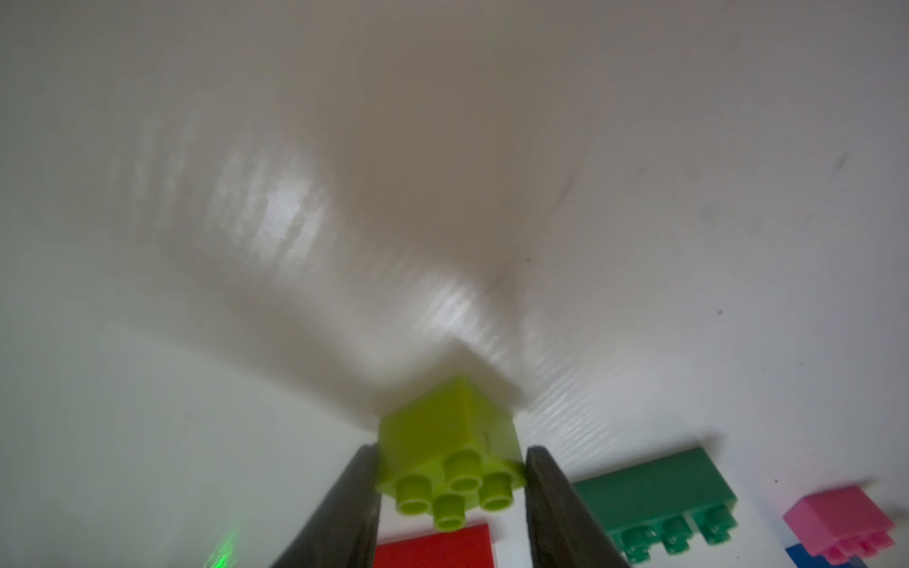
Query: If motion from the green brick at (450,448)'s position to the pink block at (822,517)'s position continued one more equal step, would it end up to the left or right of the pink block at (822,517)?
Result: right
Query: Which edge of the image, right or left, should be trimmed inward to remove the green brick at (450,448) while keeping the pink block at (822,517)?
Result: left
